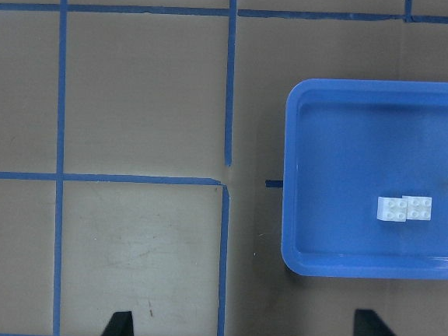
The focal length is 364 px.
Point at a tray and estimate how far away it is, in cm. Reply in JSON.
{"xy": [288, 191], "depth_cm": 47.7}
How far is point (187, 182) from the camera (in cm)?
51.4
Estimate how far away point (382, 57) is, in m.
0.492
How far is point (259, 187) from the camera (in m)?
0.515
